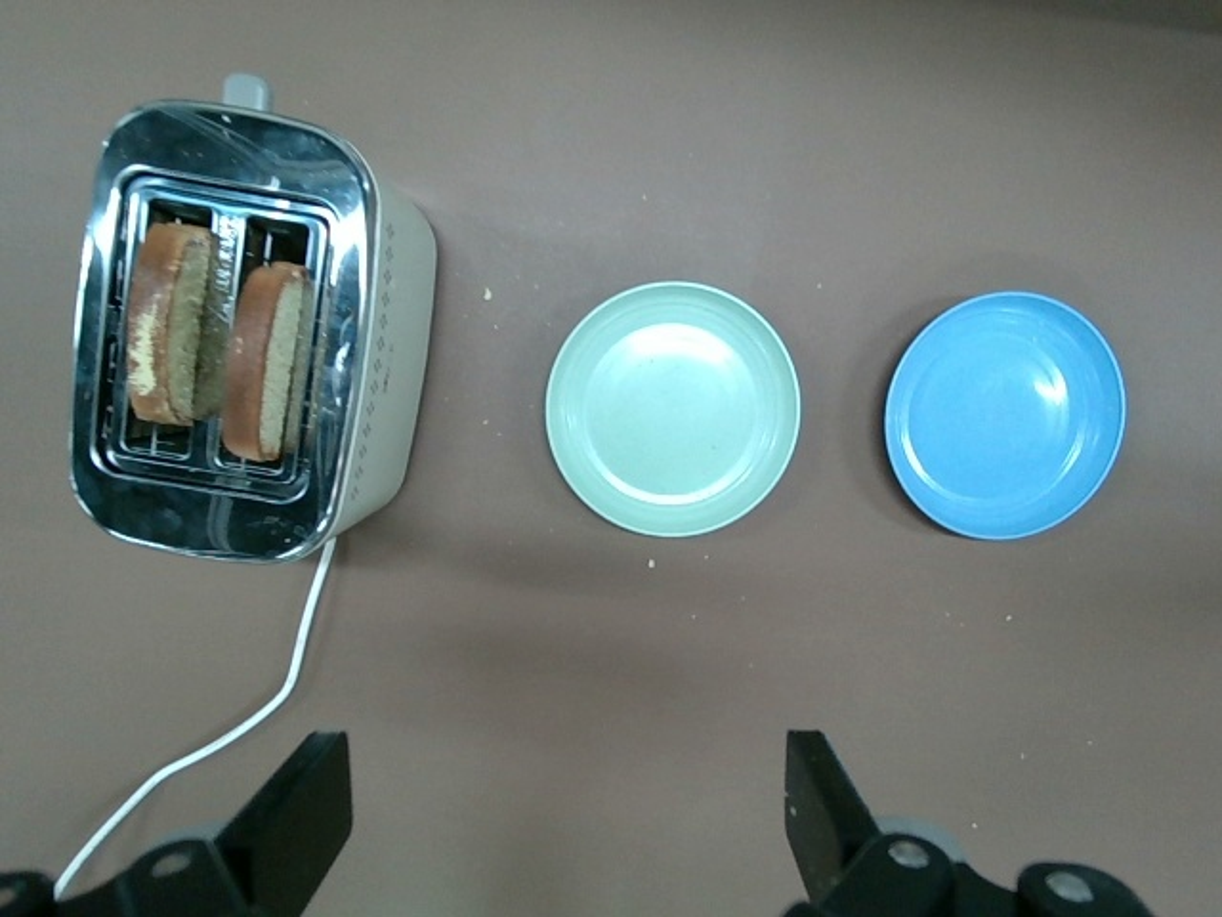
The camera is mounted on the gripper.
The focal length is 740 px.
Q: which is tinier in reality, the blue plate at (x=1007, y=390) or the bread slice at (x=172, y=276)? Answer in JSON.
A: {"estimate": "bread slice"}
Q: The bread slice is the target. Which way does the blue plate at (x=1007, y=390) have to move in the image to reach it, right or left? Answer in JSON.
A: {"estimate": "left"}
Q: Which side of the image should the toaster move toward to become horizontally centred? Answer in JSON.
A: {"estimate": "right"}
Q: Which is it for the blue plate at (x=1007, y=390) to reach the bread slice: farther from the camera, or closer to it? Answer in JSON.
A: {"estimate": "closer"}
